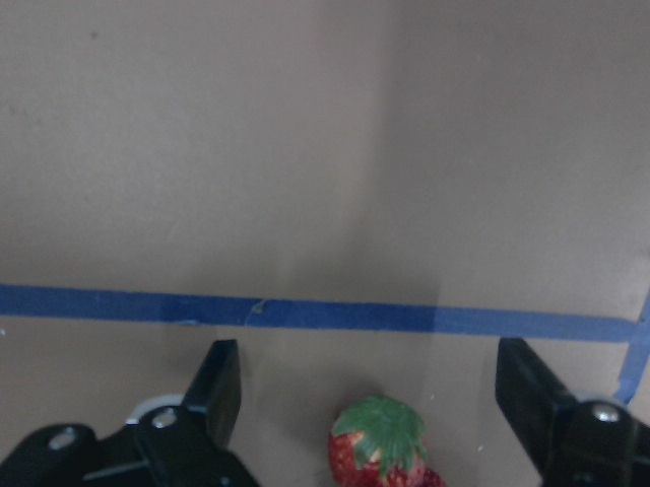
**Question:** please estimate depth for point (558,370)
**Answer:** 6.7 inches.

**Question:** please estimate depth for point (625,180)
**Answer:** 6.0 inches.

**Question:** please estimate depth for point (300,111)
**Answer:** 5.2 inches.

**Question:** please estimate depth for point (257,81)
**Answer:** 5.0 inches.

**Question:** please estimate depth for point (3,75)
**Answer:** 4.7 inches.

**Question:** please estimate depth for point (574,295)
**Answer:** 6.4 inches.

